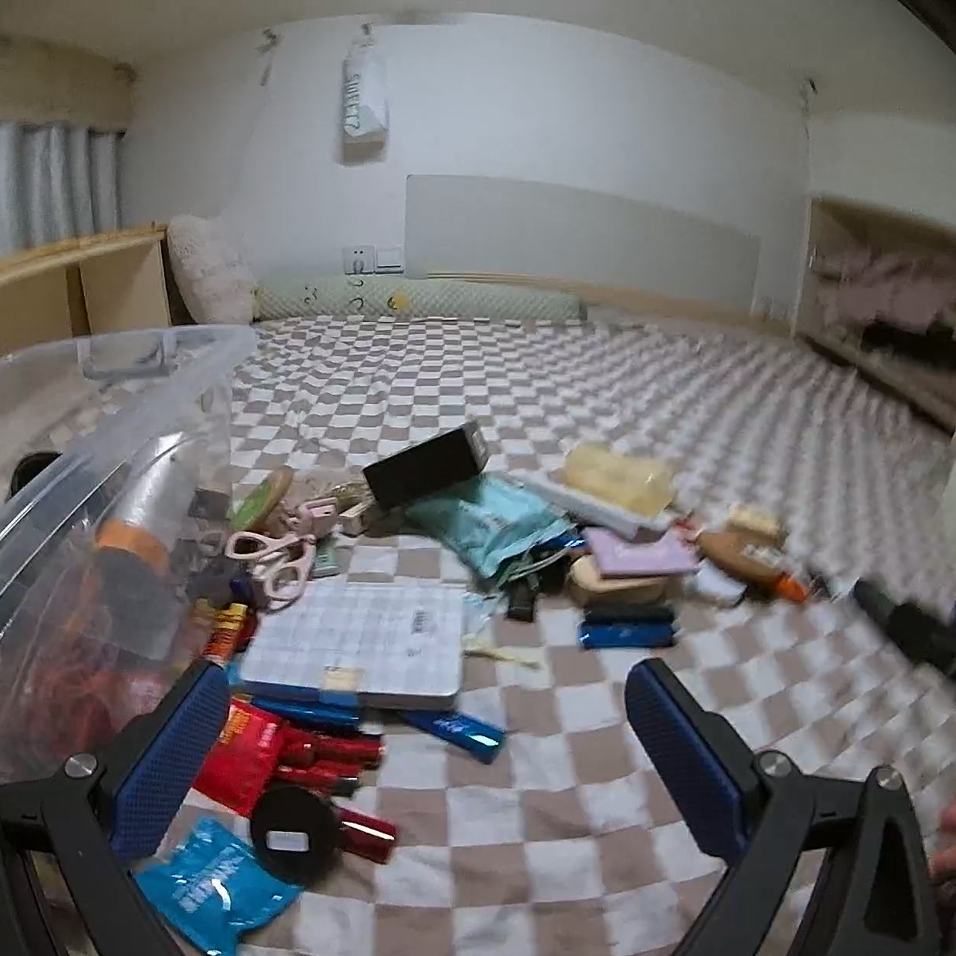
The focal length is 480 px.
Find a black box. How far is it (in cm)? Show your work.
Pixel: (451, 457)
Opposite edges: (418, 444), (438, 490)
Apparent span = sqrt((438 - 418)**2 + (490 - 444)**2) = 50 px
Real span ~ 4.4 cm
Distance from the camera = focal length * real span / apparent span = 480 * 4.4 / 50 = 42.2 cm
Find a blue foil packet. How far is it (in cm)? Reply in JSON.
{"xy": [211, 889], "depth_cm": 16.3}
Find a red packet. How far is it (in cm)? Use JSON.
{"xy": [241, 760], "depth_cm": 23.5}
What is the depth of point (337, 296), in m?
1.127
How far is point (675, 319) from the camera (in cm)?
123.1
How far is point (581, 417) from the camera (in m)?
0.666
